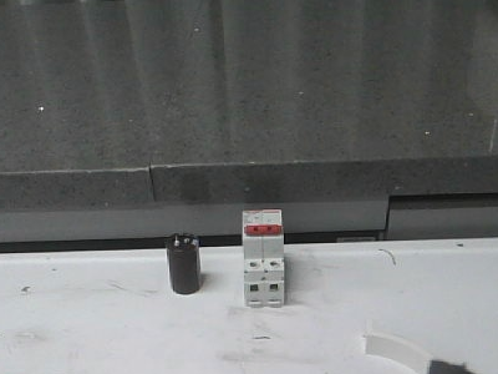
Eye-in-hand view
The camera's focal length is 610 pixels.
<question>How much jaw opening does the breaker at x=264, y=237 require?</question>
<answer>Measured across, the breaker at x=264, y=237 comes to 3.3cm.</answer>
<question>Measure the width of the cylinder at x=181, y=244 from the image.</question>
<answer>From the image, the width of the cylinder at x=181, y=244 is estimated at 2.8cm.</answer>
<question>How long is the breaker at x=264, y=237 in actual size?</question>
<answer>The longest side of the breaker at x=264, y=237 is approximately 8.4cm.</answer>
